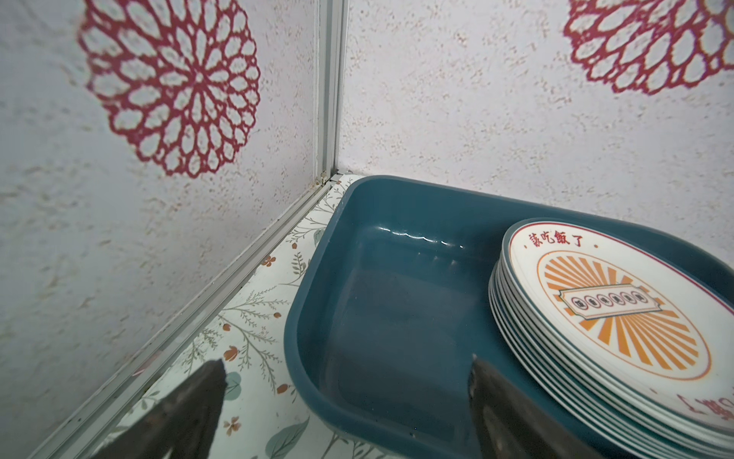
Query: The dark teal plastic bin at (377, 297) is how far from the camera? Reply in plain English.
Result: The camera is separated from the dark teal plastic bin at (377, 297) by 25.6 cm.
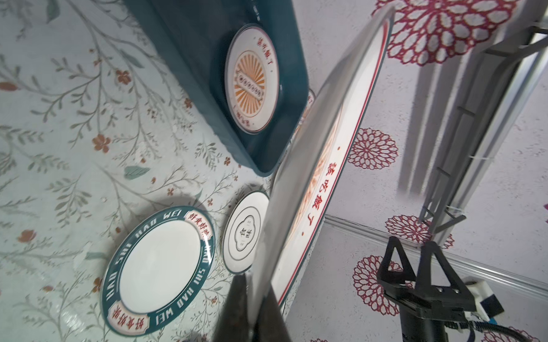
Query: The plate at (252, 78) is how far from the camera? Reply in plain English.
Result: The camera is separated from the plate at (252, 78) by 38.4 cm.
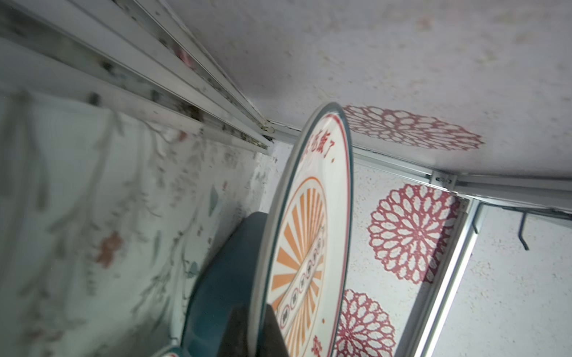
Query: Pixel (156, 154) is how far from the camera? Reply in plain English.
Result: The camera is separated from pixel (156, 154) by 10.7 cm.
